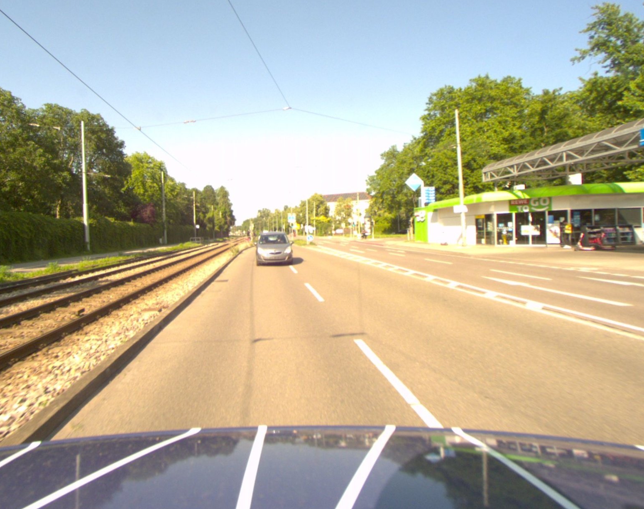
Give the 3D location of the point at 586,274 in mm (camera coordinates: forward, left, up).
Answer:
(14437, -8683, -629)

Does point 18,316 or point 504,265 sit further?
point 504,265

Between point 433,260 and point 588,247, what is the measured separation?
36.3ft

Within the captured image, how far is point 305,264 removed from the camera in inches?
718

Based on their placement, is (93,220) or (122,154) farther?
(122,154)

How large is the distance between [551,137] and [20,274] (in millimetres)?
56594

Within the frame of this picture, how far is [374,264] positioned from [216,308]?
35.1ft

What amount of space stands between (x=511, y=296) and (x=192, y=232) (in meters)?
70.5

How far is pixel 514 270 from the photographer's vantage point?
15731 millimetres

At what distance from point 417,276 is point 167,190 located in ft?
175

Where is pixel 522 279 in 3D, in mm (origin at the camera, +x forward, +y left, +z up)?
(12735, -5939, -734)

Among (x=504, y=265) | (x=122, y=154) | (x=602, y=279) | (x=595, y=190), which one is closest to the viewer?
(x=602, y=279)

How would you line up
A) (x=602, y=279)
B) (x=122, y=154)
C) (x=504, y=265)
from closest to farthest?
1. (x=602, y=279)
2. (x=504, y=265)
3. (x=122, y=154)

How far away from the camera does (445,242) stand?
116 ft

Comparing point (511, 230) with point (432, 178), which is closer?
point (511, 230)

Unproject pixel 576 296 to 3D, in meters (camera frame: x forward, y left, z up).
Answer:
(9.95, -5.78, -0.93)

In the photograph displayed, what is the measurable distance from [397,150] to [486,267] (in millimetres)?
67808

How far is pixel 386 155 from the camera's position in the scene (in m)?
81.7

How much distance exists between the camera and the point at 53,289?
11793 mm

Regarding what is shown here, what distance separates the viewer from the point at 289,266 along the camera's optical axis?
56.8 feet

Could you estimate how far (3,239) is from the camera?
17.8m

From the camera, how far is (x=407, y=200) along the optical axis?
79251mm

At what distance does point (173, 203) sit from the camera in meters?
57.4
